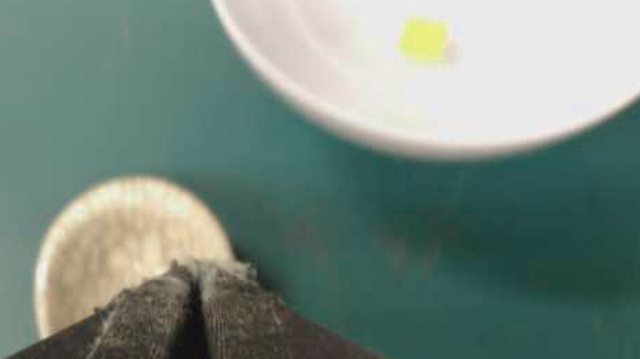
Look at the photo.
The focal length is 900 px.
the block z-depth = 32.3 cm
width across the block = 1.6 cm
